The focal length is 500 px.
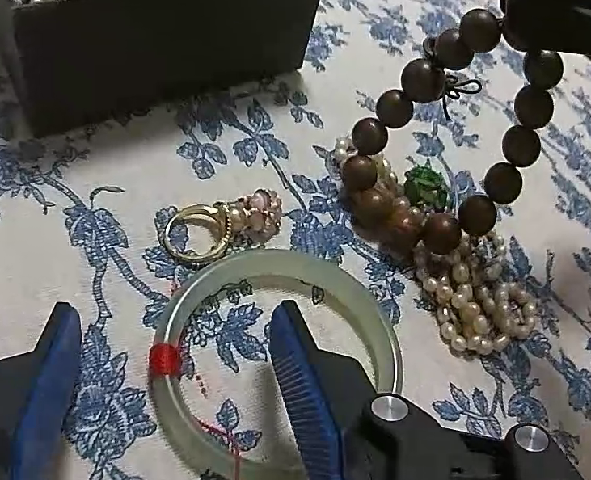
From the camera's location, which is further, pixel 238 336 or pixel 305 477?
pixel 238 336

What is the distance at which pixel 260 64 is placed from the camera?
0.677ft

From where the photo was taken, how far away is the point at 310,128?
8.06 inches

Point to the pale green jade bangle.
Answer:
[372,311]

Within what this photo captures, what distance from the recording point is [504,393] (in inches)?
6.02

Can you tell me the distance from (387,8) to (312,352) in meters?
0.271

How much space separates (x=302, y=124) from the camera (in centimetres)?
20.5

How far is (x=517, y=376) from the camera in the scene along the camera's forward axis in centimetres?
15.9

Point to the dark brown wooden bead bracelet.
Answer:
(461, 125)

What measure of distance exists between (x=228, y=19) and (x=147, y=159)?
63 millimetres

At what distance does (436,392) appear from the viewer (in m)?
0.148

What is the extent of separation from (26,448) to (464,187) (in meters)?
0.191

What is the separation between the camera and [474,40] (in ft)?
0.446

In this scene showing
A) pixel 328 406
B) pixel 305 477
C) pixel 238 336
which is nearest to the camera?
pixel 328 406

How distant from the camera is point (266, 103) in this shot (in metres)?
0.208

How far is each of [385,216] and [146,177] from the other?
86mm

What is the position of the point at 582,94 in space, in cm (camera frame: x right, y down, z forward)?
(21.8, -9.7, 31.2)

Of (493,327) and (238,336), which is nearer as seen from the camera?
(238,336)

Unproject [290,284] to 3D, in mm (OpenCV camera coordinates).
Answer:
(-1, 14, 157)
